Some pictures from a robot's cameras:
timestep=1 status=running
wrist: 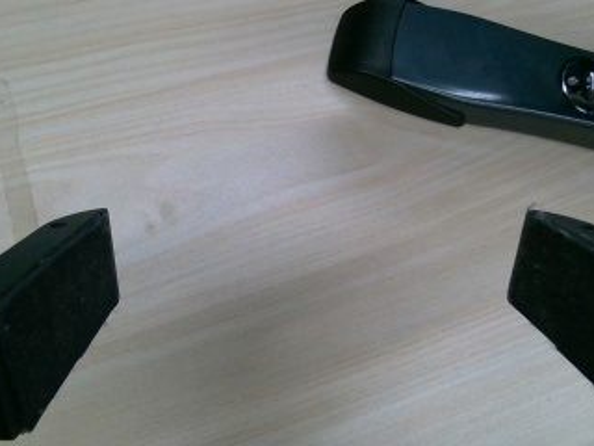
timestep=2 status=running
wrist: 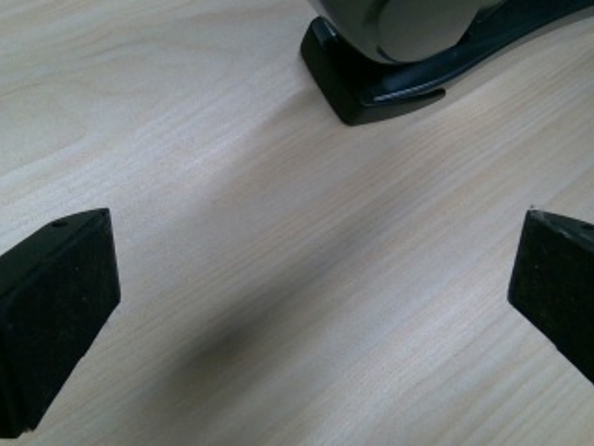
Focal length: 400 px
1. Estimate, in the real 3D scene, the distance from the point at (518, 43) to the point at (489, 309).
12.9 centimetres
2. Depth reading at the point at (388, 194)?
16.4 centimetres
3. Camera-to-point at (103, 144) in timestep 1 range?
16.0 centimetres
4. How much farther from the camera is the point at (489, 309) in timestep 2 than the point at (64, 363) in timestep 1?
8.7 centimetres
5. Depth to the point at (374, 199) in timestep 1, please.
16.5 centimetres
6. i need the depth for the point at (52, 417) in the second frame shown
12.0 centimetres
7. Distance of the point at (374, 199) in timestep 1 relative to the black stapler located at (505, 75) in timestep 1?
7.6 centimetres
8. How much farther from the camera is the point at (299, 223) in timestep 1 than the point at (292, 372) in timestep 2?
2.1 centimetres
